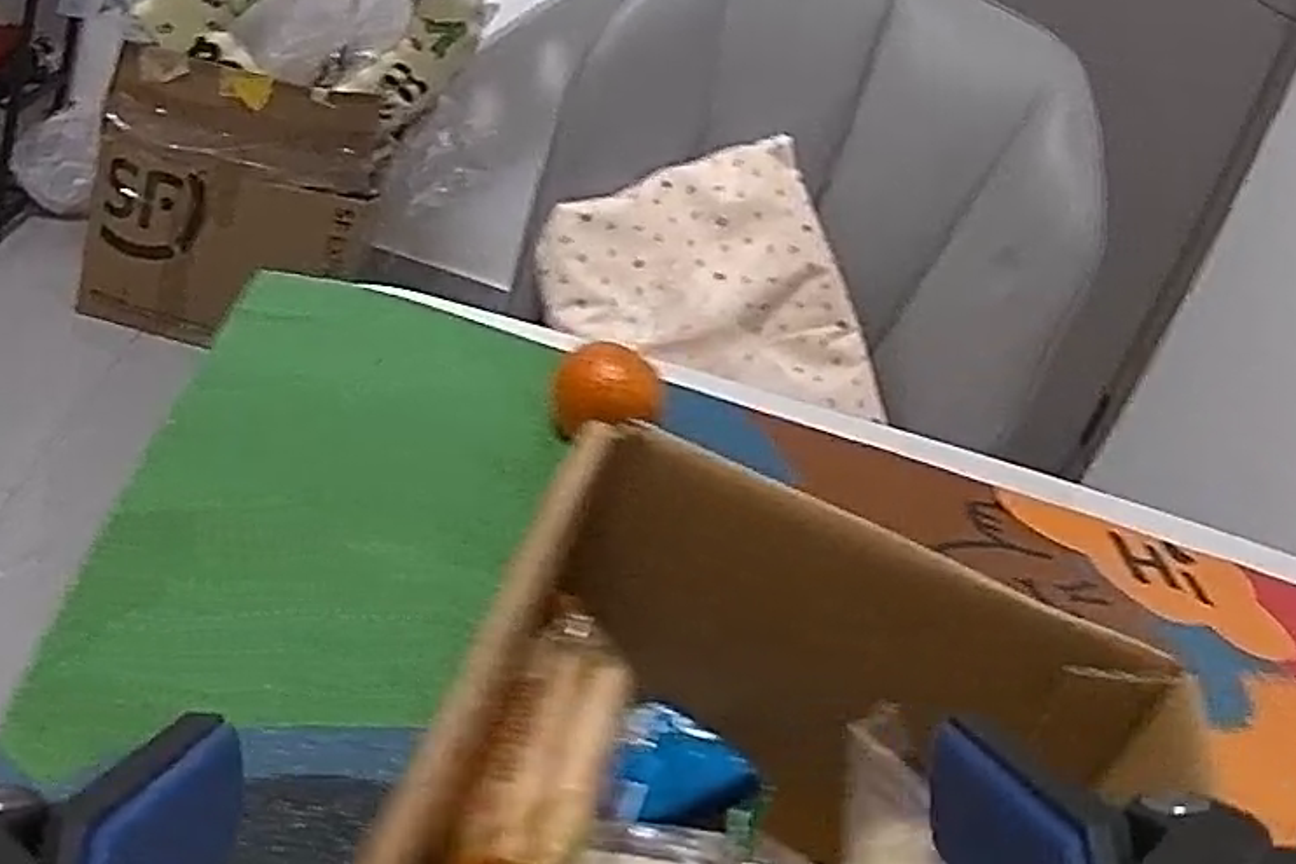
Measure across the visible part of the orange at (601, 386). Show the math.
Real size ≈ 4.0 cm
Edge pixels: (552, 396), (657, 375)
Size in the image = √((657 - 552)² + (396 - 375)²) = 107 px
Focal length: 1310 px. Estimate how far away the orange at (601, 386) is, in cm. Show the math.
Depth = focal length × real size / size in the image = 1310 × 4.0 / 107 = 49.0 cm
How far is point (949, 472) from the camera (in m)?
0.595
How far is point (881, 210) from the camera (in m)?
1.118
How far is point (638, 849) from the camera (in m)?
0.269
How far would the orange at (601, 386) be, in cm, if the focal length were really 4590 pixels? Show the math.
Depth = focal length × real size / size in the image = 4590 × 4.0 / 107 = 171.6 cm
